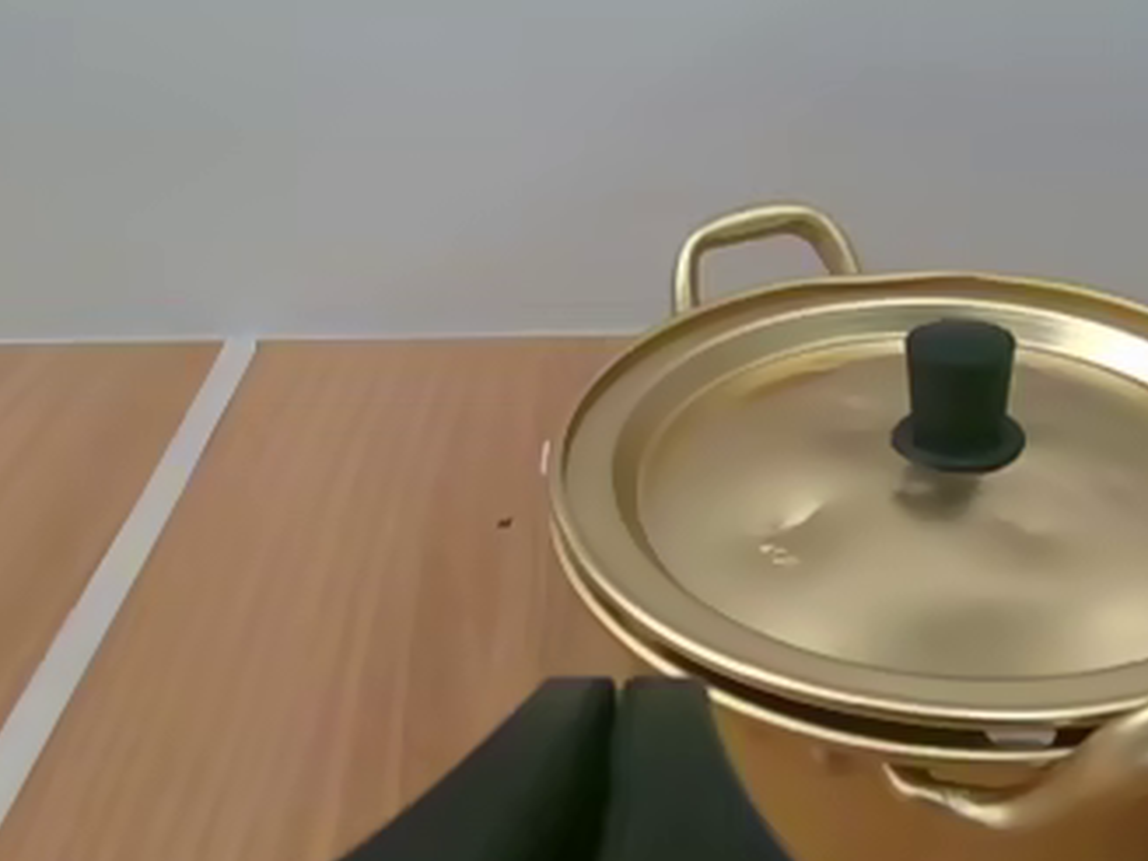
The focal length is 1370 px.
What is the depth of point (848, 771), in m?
0.23
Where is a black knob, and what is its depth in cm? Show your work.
Position in the image: (960, 428)
Edge pixels: (959, 320), (959, 470)
Size in pixels = 470 - 320 = 150 px
Actual size ≈ 3.1 cm
Depth = focal length * actual size / size in pixels = 1370 * 3.1 / 150 = 28.3 cm
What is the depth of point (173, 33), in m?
0.43
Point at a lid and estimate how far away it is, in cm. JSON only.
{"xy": [950, 498], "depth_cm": 27.1}
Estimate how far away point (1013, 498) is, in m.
0.27
